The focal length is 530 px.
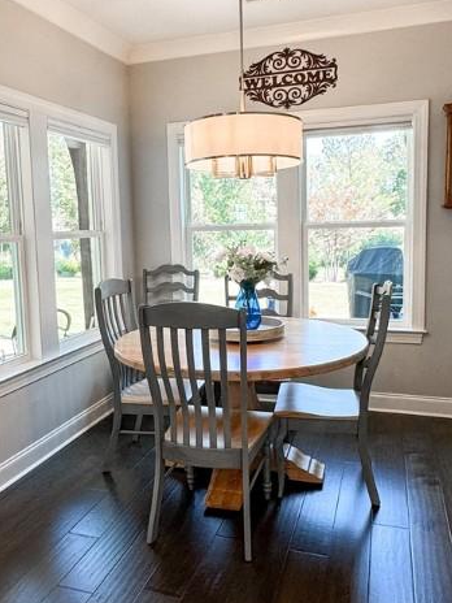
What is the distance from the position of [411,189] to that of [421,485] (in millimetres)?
1933

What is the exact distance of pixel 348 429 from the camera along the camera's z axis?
3471 mm

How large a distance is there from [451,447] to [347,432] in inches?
24.0

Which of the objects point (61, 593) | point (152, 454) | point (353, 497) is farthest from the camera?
point (152, 454)

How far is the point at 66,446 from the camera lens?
3329mm

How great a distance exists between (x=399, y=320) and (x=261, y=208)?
50.9 inches

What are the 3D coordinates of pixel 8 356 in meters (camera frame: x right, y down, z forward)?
(-1.26, 0.32, 3.00)

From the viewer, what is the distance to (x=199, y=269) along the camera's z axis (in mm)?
4246

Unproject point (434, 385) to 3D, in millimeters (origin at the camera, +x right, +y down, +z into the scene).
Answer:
(1453, 580, 3764)

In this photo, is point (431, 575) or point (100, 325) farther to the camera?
point (100, 325)

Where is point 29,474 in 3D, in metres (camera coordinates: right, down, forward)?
(-1.11, 0.97, 2.96)

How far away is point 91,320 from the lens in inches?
150

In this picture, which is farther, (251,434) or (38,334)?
(38,334)

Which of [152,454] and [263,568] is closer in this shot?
[263,568]

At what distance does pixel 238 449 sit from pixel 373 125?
2.54 m

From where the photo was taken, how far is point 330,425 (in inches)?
143

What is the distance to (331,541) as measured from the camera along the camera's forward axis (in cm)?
235

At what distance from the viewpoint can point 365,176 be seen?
376cm

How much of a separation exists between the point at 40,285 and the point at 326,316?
208cm

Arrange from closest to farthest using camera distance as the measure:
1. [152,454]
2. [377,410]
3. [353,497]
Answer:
[353,497] < [152,454] < [377,410]

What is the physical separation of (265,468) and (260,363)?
692 millimetres

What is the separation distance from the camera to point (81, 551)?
2267mm

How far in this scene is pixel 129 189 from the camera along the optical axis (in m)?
4.10
